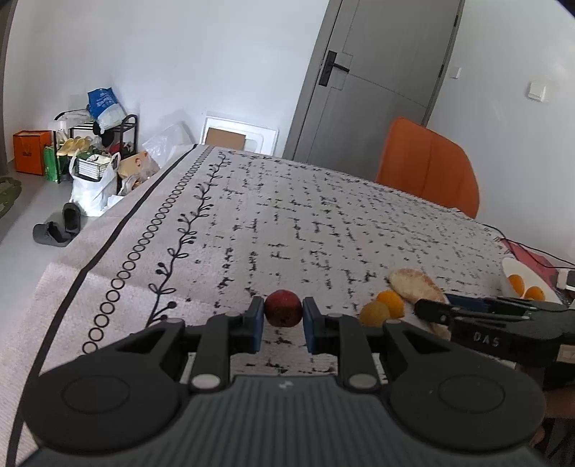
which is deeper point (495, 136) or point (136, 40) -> Point (136, 40)
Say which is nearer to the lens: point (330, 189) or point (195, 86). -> Point (330, 189)
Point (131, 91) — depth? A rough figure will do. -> 53 inches
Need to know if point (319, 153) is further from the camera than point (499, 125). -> Yes
